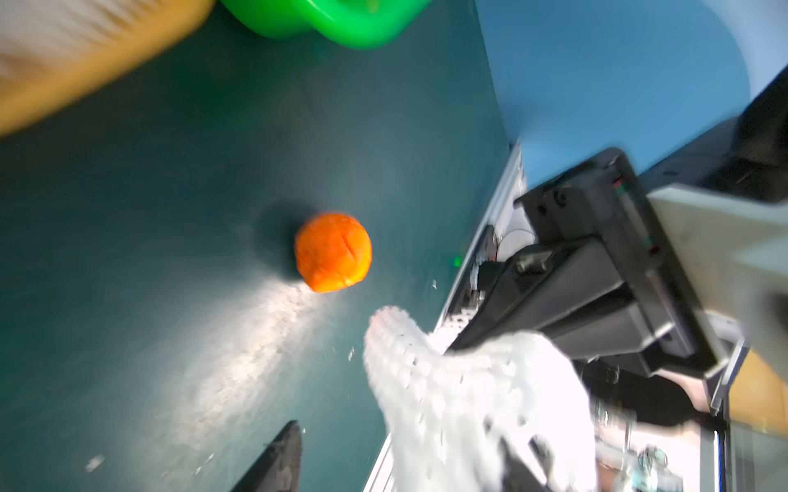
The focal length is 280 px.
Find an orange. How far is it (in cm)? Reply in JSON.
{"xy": [332, 240], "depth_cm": 21.8}
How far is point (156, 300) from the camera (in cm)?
16.7
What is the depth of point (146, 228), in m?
0.16
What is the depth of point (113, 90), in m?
0.15
